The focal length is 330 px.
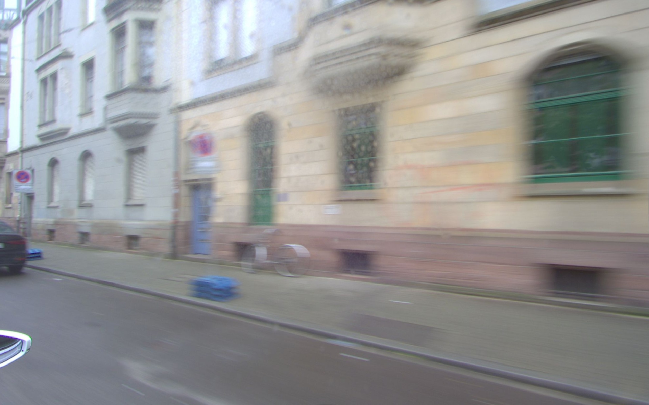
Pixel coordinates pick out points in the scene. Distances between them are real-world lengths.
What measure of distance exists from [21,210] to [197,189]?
14263 mm

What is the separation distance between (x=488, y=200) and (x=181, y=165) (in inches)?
345

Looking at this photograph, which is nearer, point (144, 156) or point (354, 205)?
point (354, 205)

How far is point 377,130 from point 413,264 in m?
2.81

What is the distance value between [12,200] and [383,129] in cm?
2326

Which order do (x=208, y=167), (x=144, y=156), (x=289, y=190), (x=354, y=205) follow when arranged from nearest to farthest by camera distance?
1. (x=208, y=167)
2. (x=354, y=205)
3. (x=289, y=190)
4. (x=144, y=156)

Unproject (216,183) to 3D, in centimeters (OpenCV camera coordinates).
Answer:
(-312, -70, 951)

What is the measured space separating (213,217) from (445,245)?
626 cm

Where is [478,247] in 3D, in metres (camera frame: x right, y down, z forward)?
(2.63, 0.64, 5.69)

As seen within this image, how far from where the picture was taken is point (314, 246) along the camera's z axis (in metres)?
7.54

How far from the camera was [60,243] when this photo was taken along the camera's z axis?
15.1 meters

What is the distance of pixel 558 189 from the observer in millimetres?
5260

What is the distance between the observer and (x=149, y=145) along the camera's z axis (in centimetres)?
1144

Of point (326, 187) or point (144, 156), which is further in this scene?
point (144, 156)

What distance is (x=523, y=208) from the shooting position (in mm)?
5409

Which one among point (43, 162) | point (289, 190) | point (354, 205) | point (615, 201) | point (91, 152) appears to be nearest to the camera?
point (615, 201)

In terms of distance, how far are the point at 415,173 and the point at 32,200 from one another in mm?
20960

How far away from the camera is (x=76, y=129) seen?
14577 mm

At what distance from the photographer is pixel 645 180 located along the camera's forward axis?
4632mm

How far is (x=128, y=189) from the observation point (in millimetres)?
12201

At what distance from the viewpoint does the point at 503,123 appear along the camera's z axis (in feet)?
18.4

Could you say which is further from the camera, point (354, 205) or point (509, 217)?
point (354, 205)

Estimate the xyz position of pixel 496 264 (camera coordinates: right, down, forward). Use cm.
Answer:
(287, 90, 556)
